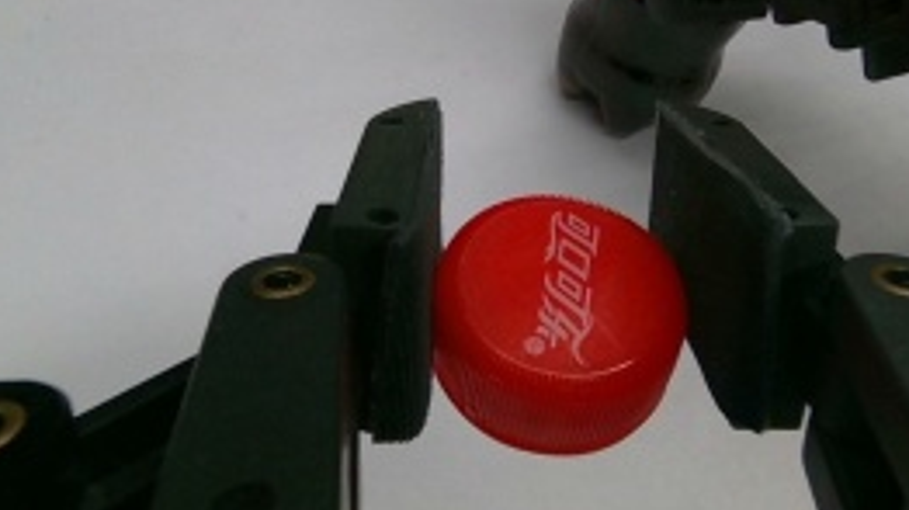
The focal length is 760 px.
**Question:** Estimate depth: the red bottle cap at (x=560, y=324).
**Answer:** 0.09 meters

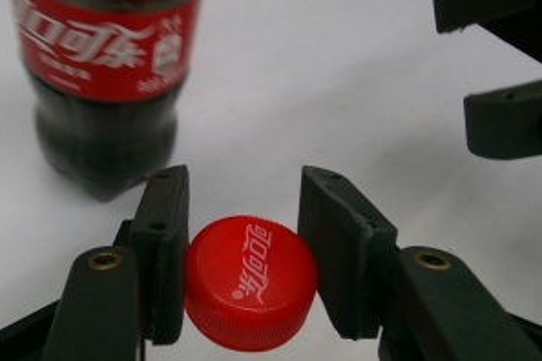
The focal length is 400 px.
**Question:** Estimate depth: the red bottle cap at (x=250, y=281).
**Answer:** 0.09 meters

